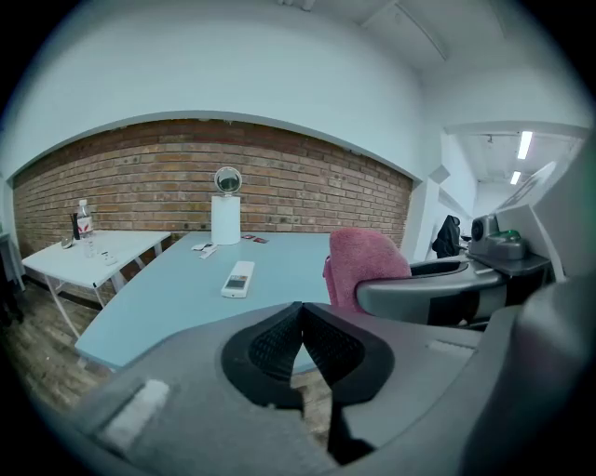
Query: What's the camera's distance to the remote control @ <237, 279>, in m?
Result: 0.325
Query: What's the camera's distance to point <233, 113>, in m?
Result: 0.563
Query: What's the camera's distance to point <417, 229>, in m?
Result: 1.339
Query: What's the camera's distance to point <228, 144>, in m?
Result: 0.693
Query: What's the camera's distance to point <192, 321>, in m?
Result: 0.189
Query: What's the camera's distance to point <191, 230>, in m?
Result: 0.721
